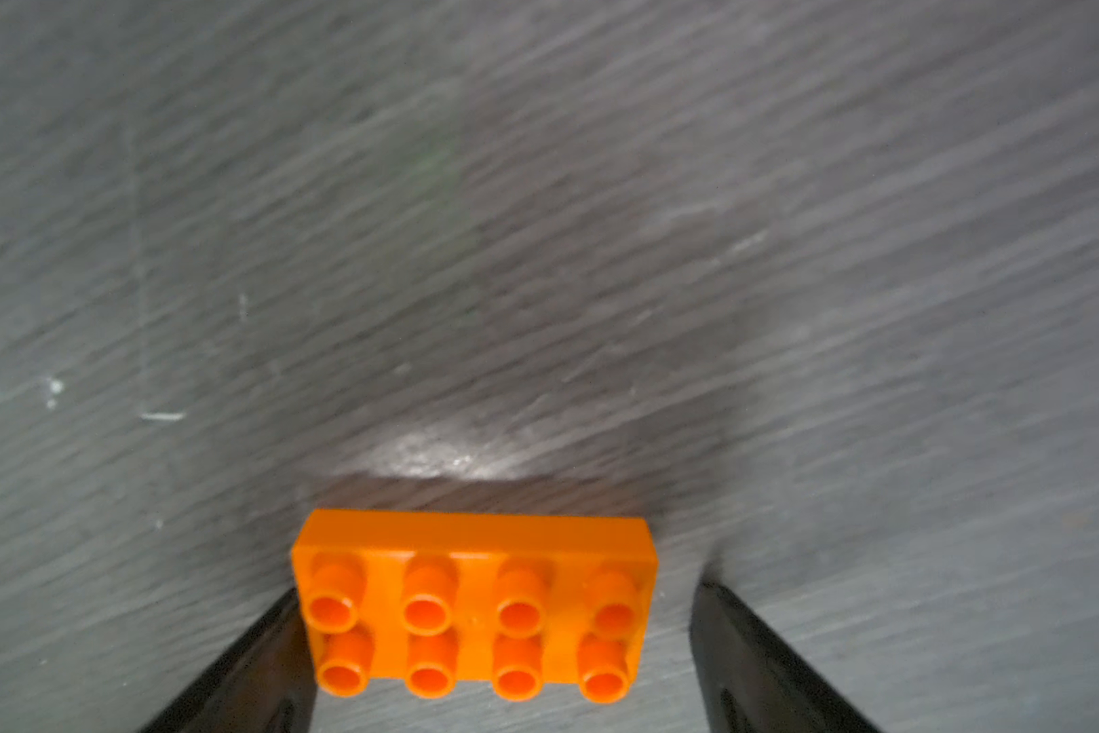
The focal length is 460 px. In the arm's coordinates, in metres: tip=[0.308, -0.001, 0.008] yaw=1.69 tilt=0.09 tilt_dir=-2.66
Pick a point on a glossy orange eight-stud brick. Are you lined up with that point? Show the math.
Glossy orange eight-stud brick: at (475, 606)
Spot straight below the gripper: (526, 606)
Offset right in the picture ~ -0.008 m
Offset up in the picture ~ 0.014 m
Picture right, in the arm's axes = (cos(yaw), sin(yaw)) = (cos(1.69), sin(1.69)) = (-0.119, 0.993)
Picture up, in the arm's axes = (-sin(yaw), cos(yaw)) = (-0.993, -0.119)
Move = offset right * picture right + offset up * picture up = -0.008 * (-0.119, 0.993) + 0.014 * (-0.993, -0.119) = (-0.013, -0.010) m
Target = tip + move = (0.308, -0.001) + (-0.013, -0.010) = (0.295, -0.011) m
Distance to move = sqrt((-0.013)**2 + (-0.010)**2) = 0.016 m
Lined up (within 0.02 m)? 0.016 < 0.02, so yes
